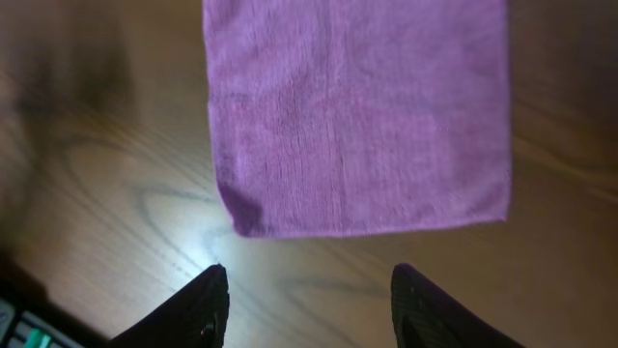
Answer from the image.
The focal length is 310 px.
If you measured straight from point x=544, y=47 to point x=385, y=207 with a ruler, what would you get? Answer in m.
around 0.216m

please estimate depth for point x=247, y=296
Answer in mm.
around 331mm

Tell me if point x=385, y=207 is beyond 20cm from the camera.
yep

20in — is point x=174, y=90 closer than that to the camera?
yep

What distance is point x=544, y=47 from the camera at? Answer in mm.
around 298mm

